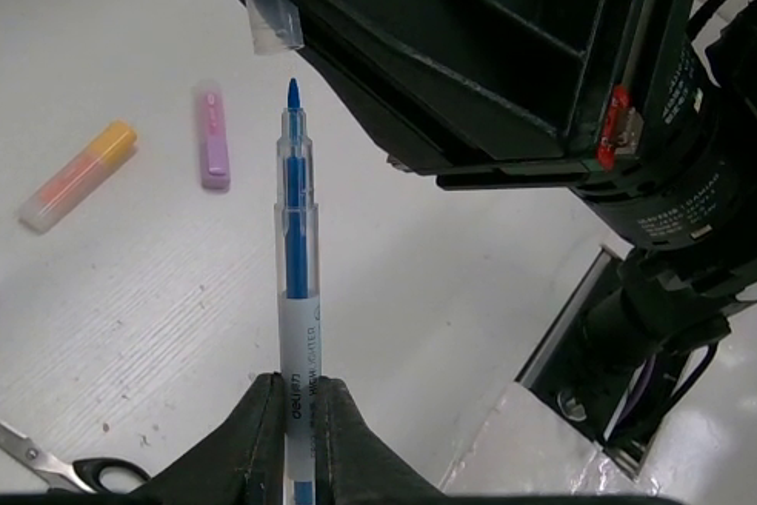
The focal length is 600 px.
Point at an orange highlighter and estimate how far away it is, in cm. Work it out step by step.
Location: (111, 148)
Edge pixels: (26, 225), (132, 129)
Apparent span = √((132 - 26)² + (225 - 129)²) = 143 px
Actual span ≈ 11.7 cm
Distance = focal length · actual span / apparent span = 600 · 11.7 / 143 = 49.1 cm
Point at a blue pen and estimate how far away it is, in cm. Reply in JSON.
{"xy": [296, 210], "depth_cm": 12.9}
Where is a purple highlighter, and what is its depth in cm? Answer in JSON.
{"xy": [210, 107], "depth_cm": 53.8}
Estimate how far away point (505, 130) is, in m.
0.14
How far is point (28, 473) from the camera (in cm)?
37.9
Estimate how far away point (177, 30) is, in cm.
58.7
